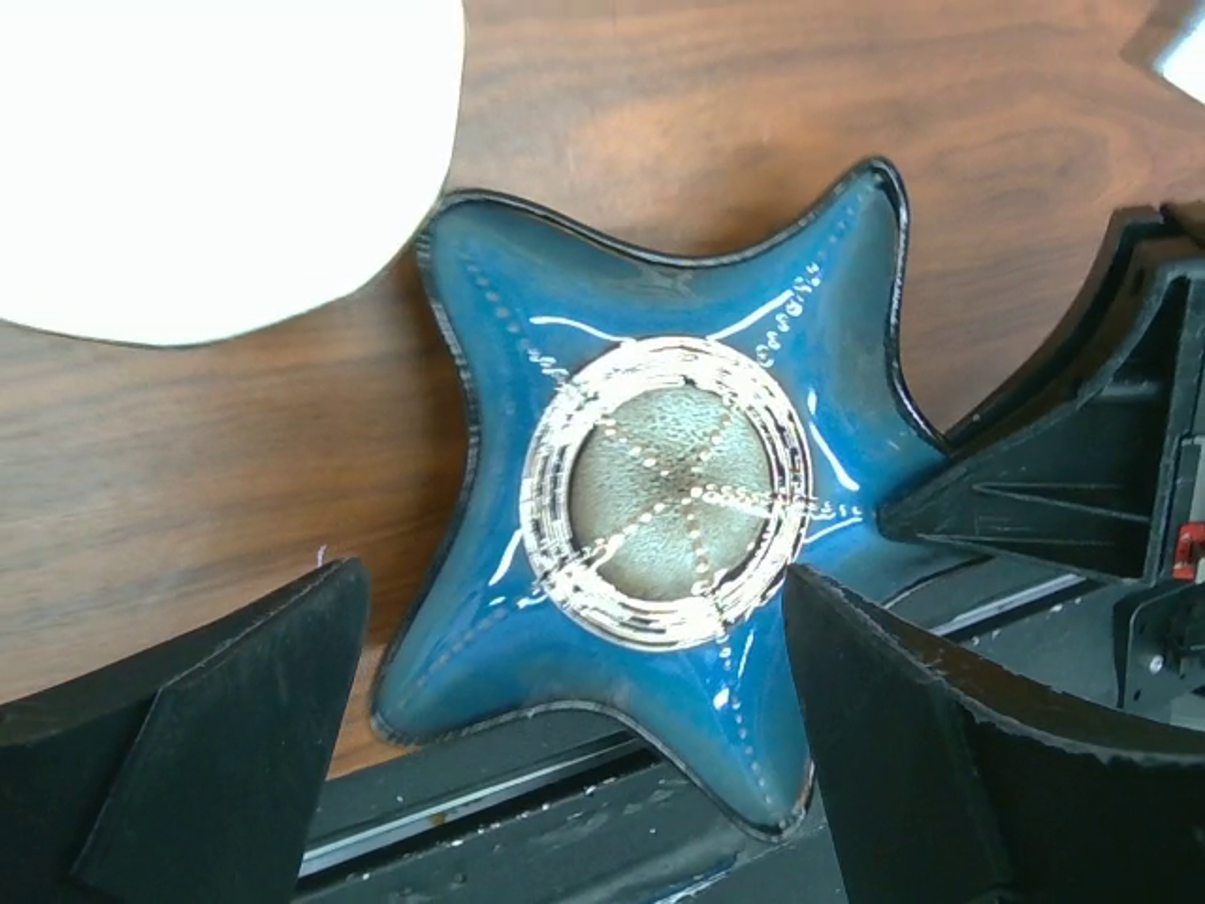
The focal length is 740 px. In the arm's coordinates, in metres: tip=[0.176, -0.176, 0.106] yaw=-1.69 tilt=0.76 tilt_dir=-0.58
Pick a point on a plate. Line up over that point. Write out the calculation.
Plate: at (659, 509)
Going straight down, the gripper lands at: (492, 505)
Offset right in the image: about 0.053 m
Offset up in the image: about -0.006 m
Image right, in the arm's axes = (cos(yaw), sin(yaw)) = (cos(-1.69), sin(-1.69)) = (-0.119, -0.993)
Image up, in the arm's axes = (-sin(yaw), cos(yaw)) = (0.993, -0.119)
Move = offset right * image right + offset up * image up = 0.053 * (-0.119, -0.993) + (-0.006) * (0.993, -0.119) = (-0.012, -0.052) m
Target = tip + move = (0.176, -0.176) + (-0.012, -0.052) = (0.164, -0.228) m
Distance to move = sqrt((-0.012)^2 + (-0.052)^2) = 0.053 m
Lined up before the move (within 0.02 m)? 0.053 >= 0.02, so no
